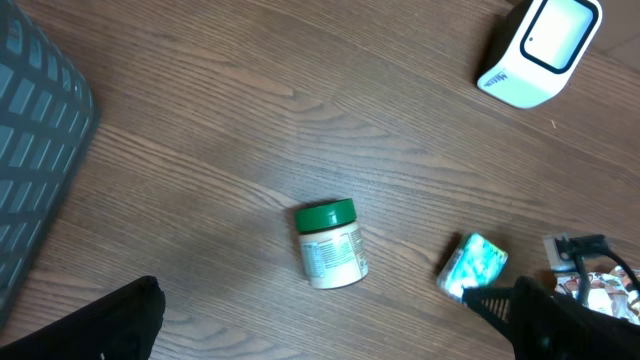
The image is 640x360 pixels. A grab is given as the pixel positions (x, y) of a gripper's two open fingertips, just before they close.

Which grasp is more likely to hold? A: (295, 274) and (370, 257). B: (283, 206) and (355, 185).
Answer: A

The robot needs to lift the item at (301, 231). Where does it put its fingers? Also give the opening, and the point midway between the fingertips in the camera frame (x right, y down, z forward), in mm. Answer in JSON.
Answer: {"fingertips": [[289, 251], [366, 233]], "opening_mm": 87, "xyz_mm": [8, 67, 354]}

